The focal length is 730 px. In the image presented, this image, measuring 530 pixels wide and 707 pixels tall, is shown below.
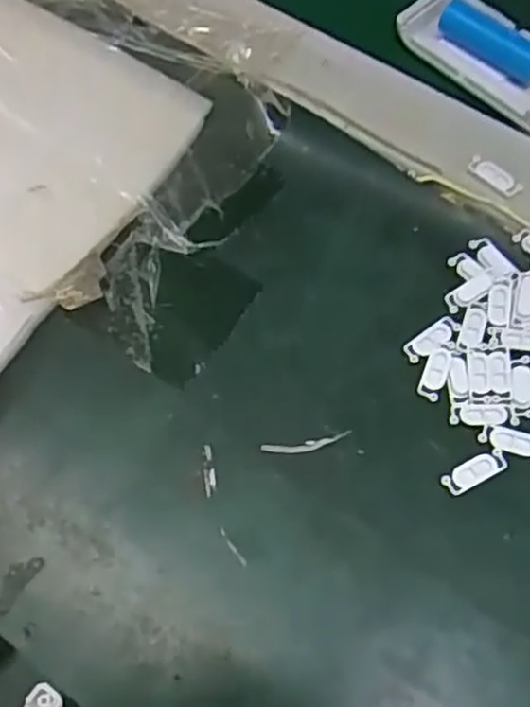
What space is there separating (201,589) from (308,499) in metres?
0.048

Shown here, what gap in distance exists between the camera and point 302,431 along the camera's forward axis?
26.2cm

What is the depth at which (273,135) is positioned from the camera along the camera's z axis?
31.8cm

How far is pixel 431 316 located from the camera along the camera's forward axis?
0.279 metres

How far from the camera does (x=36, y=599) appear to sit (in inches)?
9.42

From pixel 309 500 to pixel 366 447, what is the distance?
0.029 meters

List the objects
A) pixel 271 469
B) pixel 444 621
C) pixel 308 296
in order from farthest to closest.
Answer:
pixel 308 296 > pixel 271 469 > pixel 444 621

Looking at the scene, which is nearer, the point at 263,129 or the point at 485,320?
the point at 485,320

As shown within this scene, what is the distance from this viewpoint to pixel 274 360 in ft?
0.915

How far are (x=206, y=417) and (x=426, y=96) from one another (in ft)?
0.560

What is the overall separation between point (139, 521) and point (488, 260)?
166 millimetres

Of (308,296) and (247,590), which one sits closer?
(247,590)

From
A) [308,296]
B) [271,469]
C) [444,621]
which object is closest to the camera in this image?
[444,621]

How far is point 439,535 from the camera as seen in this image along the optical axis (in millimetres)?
243

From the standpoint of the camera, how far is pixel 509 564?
23.9 centimetres

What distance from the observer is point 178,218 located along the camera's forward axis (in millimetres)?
303

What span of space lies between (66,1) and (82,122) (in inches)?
2.64

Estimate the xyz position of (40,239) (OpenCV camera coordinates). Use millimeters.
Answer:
(-88, -44, 290)

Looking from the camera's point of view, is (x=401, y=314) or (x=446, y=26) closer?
(x=401, y=314)

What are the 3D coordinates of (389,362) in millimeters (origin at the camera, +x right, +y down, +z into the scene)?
(47, 4, 275)

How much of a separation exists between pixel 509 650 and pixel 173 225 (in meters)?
0.202

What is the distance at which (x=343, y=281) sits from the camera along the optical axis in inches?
11.55

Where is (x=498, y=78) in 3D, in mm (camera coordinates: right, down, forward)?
(102, -119, 333)
